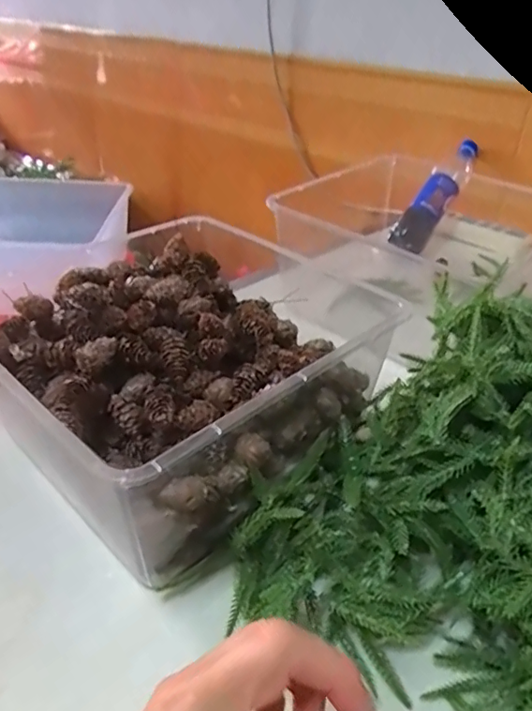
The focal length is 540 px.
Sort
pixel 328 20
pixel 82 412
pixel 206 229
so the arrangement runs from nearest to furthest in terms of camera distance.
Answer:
pixel 82 412, pixel 206 229, pixel 328 20

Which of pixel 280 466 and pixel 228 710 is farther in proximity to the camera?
pixel 280 466

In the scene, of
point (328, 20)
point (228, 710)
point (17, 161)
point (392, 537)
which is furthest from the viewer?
point (17, 161)

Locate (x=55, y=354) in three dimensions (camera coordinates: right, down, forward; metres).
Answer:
(-0.173, -0.001, 0.447)

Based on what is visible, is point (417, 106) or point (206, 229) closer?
point (206, 229)

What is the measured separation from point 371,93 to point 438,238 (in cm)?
51.4

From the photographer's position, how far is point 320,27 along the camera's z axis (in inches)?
48.43

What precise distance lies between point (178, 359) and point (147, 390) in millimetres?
36

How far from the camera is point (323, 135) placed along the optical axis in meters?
1.272

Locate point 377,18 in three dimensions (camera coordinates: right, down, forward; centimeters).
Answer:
(27.2, -81.9, 132.3)

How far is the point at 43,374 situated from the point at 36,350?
0.095 feet

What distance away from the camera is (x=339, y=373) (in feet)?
1.512

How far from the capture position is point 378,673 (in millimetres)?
347

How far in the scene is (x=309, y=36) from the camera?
4.010 feet

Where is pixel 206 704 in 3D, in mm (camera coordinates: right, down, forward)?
(-21, 126, 196)

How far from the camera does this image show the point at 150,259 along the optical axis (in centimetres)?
57.0

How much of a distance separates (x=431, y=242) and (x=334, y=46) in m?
0.656

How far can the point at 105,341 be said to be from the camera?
44.1cm

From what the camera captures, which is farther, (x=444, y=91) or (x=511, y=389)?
(x=444, y=91)

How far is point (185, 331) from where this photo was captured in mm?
490

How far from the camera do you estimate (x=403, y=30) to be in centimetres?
140.7

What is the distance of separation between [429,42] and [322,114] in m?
0.495

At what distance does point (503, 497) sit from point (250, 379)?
0.655 ft
